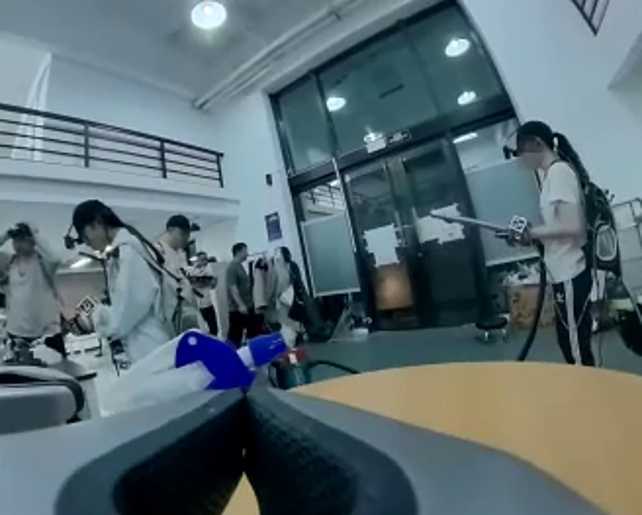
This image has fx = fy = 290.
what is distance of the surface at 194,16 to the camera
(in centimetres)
246.8 centimetres
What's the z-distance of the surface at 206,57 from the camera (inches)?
135.6 inches
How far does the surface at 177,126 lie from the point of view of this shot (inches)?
136.0 inches
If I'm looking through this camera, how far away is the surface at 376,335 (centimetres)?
328.1 centimetres
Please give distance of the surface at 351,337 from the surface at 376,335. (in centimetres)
28.0 centimetres
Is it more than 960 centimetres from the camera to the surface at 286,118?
no
